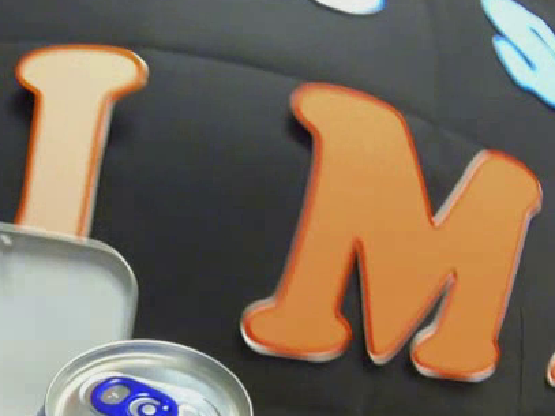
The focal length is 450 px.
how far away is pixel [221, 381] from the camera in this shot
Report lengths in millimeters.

About 108mm

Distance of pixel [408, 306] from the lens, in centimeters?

About 45.3cm

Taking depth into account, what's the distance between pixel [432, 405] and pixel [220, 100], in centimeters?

About 46.9cm

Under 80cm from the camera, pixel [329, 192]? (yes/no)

Yes

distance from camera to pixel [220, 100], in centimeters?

About 44.0cm

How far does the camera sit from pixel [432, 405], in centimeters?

About 47.6cm

